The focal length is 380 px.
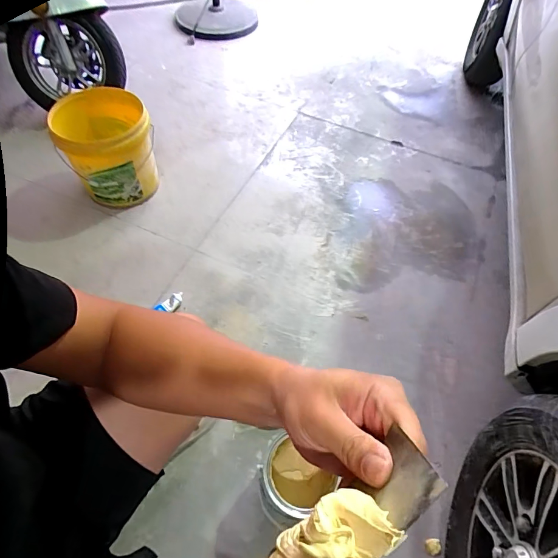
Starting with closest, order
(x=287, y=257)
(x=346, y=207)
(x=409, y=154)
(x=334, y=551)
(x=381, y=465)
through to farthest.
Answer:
(x=334, y=551) → (x=381, y=465) → (x=287, y=257) → (x=346, y=207) → (x=409, y=154)

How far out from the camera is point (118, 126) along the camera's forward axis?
1.095m

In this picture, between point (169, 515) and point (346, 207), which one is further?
point (346, 207)

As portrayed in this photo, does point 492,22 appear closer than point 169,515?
No

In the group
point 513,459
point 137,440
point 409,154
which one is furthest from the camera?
point 409,154

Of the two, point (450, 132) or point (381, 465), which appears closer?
point (381, 465)

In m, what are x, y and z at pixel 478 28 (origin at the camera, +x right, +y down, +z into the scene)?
(0.817, -1.029, 1.550)

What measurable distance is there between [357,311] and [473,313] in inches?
12.41

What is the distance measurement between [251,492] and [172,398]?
0.534 m

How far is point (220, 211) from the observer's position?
1.153 meters

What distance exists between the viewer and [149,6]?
5.248ft

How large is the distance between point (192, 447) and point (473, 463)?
0.563m

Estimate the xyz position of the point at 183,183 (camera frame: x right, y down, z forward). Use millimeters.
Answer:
(-309, -311, 1228)

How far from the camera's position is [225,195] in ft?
3.909

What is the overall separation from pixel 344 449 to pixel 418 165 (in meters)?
1.287

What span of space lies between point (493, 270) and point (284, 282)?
615 millimetres

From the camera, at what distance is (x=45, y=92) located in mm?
1224

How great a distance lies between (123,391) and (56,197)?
98.1 centimetres

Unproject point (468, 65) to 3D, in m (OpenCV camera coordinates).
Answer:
(0.776, -0.875, 1.547)

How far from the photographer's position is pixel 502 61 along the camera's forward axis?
4.350 feet

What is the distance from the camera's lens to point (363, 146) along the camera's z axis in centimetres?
133.5

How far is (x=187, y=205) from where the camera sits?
1176 millimetres

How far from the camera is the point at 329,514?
0.605 feet
